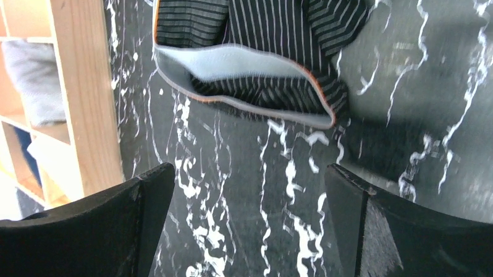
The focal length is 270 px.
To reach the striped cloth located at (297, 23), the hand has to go right.
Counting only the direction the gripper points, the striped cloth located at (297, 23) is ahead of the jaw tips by 0.073 metres.
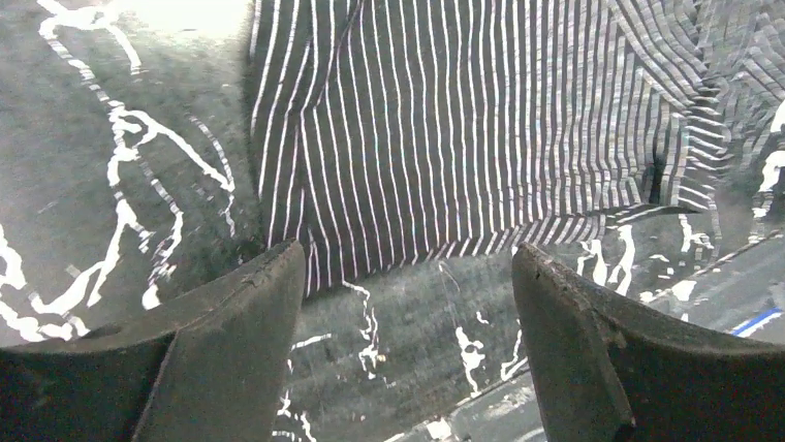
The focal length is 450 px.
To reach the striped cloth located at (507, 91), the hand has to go right.
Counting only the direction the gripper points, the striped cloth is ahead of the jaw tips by 0.063 metres.
